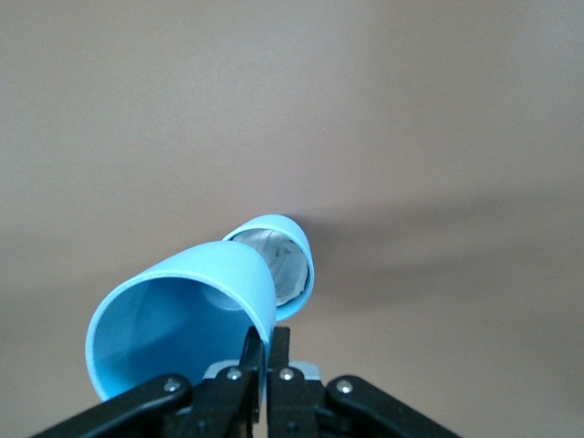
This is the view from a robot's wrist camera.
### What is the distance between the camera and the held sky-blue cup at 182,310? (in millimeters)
It's roughly 224 millimeters from the lens.

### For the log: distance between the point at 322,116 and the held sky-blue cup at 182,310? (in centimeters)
It's about 21.9 centimeters.

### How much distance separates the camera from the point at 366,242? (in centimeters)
Roughly 36.1 centimeters.

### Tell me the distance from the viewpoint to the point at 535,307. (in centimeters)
The point at 535,307 sits about 36.2 centimeters away.

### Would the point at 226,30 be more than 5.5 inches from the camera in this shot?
Yes

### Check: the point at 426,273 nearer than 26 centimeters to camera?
No

